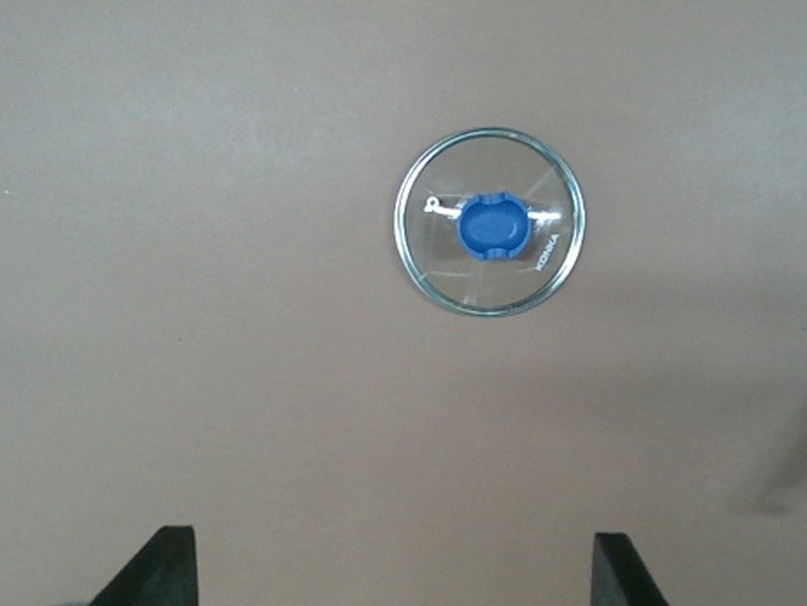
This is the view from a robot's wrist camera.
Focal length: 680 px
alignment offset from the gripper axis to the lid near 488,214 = right by 5.2 cm, then up by 11.2 cm
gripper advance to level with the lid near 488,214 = 41.0 cm
